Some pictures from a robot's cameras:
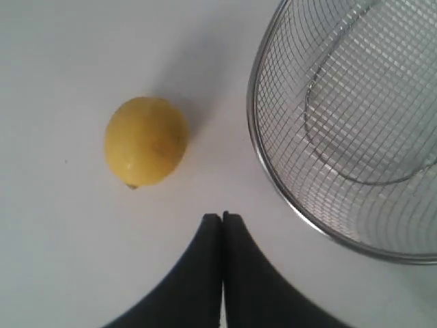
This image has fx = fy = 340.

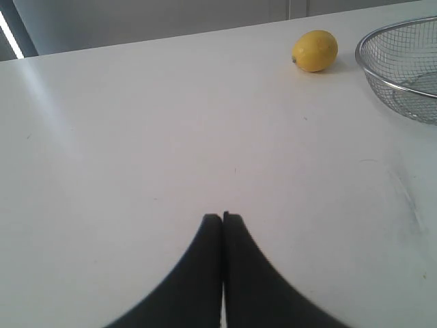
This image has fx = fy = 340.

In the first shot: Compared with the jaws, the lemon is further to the left in the image.
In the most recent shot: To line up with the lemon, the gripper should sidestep right.
